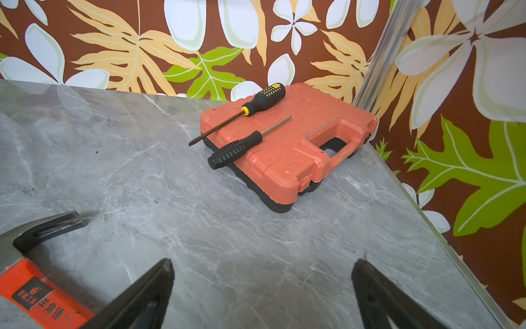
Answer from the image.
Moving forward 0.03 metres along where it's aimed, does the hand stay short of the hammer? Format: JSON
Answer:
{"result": false}
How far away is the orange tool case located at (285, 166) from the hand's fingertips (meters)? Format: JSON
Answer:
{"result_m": 0.130}
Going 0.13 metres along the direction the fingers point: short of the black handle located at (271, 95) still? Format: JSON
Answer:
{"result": true}
